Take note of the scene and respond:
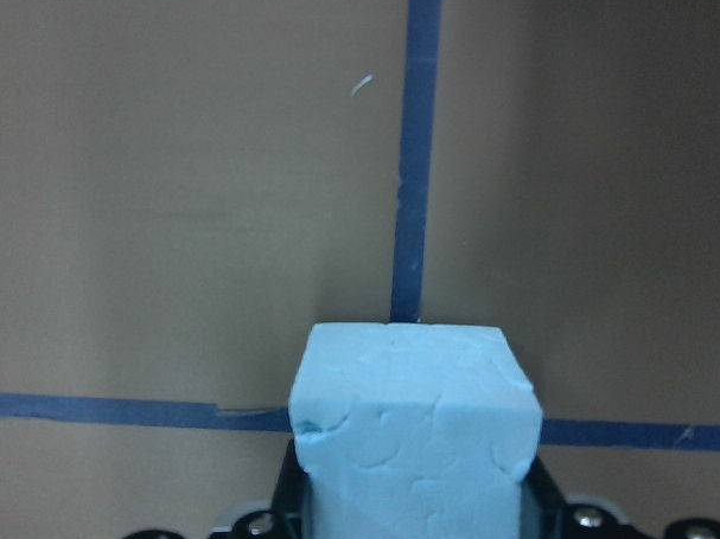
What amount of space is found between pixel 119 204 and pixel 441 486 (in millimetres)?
135

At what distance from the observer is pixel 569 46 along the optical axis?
169 mm

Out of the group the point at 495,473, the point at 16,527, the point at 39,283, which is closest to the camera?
the point at 495,473

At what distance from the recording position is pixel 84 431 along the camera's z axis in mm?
202

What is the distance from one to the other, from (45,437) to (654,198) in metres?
0.230

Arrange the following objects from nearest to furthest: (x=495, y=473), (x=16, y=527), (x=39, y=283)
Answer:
1. (x=495, y=473)
2. (x=39, y=283)
3. (x=16, y=527)

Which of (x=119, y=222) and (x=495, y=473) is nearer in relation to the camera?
(x=495, y=473)

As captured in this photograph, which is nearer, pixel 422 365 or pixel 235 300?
pixel 422 365

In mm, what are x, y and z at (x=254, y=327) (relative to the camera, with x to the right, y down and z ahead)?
(-37, 20, 192)

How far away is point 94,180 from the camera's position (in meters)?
0.183

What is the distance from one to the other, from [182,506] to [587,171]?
18.9cm

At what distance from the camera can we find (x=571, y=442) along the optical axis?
197mm

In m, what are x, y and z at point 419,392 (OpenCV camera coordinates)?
(0.014, 0.030, 0.134)

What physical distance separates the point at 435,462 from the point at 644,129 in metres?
0.124

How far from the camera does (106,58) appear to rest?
17.4 cm

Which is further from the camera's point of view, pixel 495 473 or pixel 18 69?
pixel 18 69

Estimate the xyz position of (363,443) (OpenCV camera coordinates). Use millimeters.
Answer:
(1, 42, 131)

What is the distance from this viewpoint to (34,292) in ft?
0.629

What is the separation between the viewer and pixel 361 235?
18.4cm

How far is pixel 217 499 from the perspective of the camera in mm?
207

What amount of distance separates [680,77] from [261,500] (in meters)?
0.205

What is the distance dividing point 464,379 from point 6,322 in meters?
0.161

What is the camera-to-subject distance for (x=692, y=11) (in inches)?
6.51
